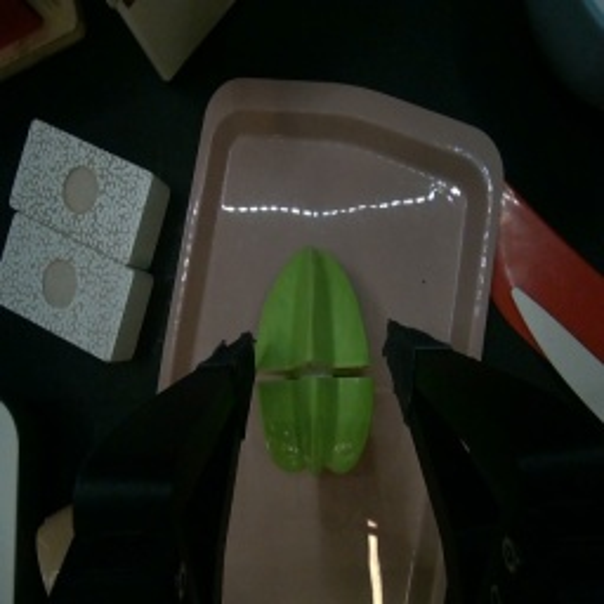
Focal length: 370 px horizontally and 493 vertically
Depth reading at the spot at pixel (67, 27) in centimetres? -> 22.3
What is the depth value of the spot at pixel (189, 307) in centimetres? -> 20.1
From this vantage point, how far off is the spot at pixel (156, 324) in centimetres? -> 21.4
How far back from the lens is the spot at pixel (88, 430) in centimetres? -> 21.8
what is distance of the spot at pixel (484, 310) to the camera
(in centimetres) -> 18.2
